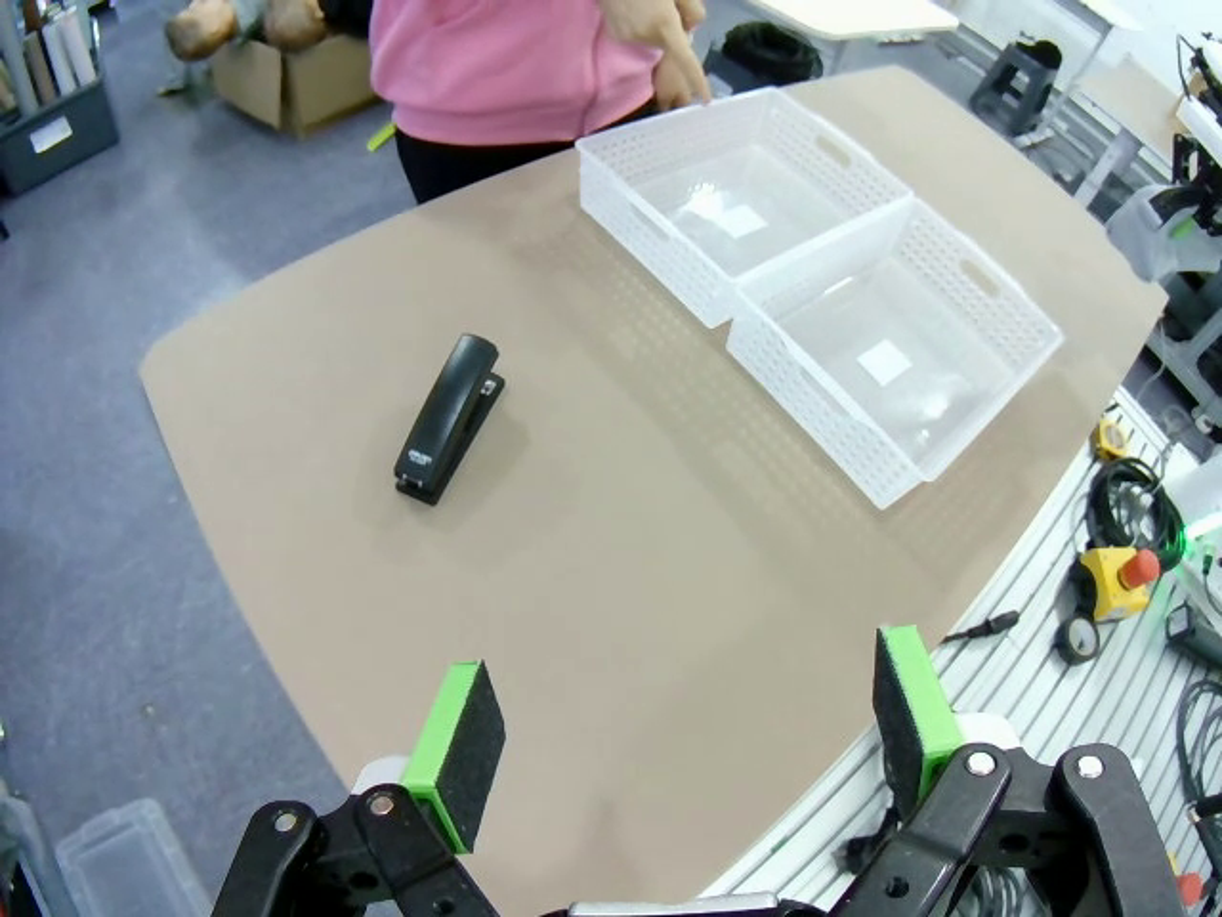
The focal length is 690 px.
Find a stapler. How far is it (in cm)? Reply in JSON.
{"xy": [445, 419], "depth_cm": 46.0}
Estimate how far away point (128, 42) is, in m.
2.364
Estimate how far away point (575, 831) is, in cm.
38.7
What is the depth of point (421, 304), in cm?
56.6
